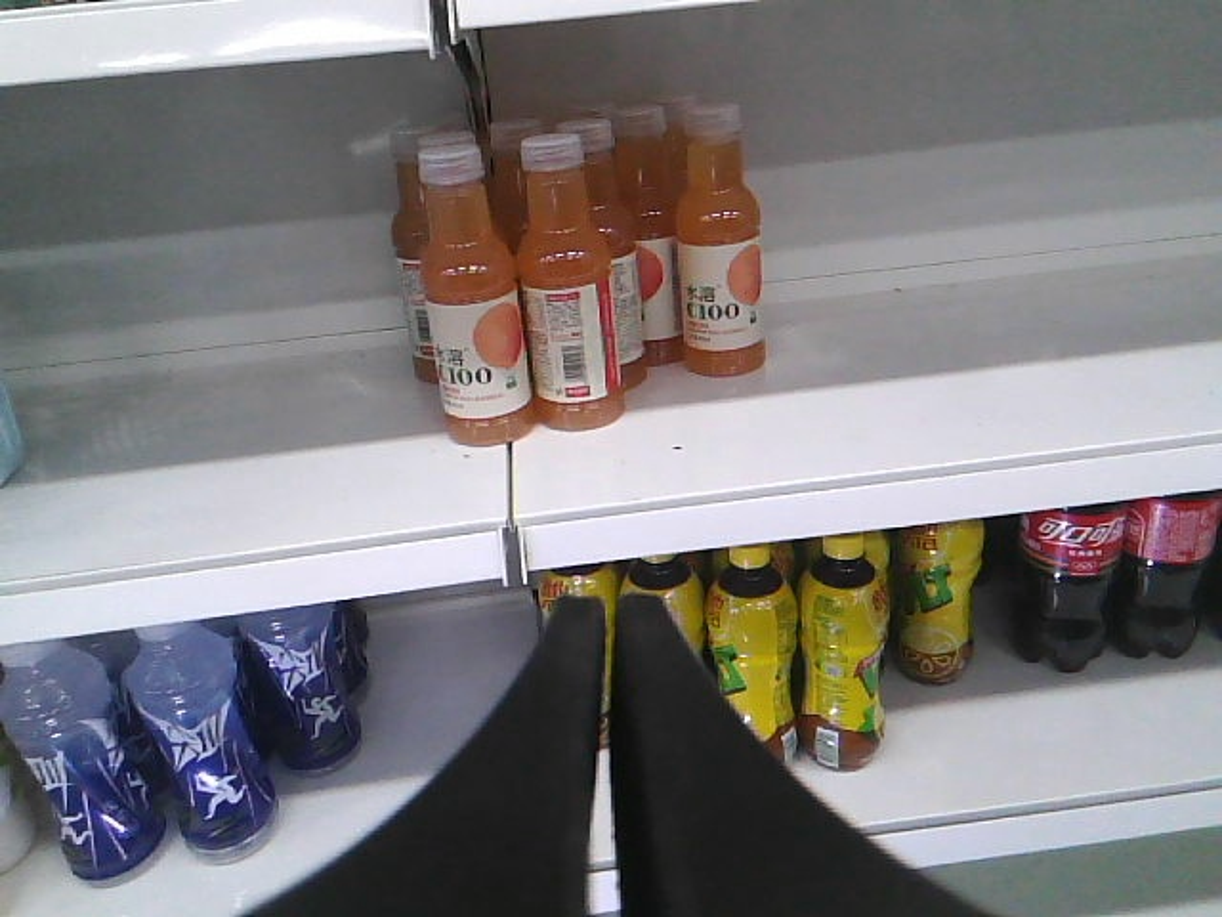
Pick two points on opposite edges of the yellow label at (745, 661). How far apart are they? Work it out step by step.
True size ≈ 5.7 cm
Endpoints: (715, 661), (791, 661)
Size in pixels = 791 − 715 = 76 px
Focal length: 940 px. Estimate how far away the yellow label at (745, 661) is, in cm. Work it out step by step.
Distance = focal length × true size ÷ size in pixels = 940 × 5.7 ÷ 76 = 70.5 cm
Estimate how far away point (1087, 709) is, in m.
0.784
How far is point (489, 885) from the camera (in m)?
0.060
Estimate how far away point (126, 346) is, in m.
0.839
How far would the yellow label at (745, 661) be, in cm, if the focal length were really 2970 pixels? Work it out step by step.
Distance = focal length × true size ÷ size in pixels = 2970 × 5.7 ÷ 76 = 222.8 cm
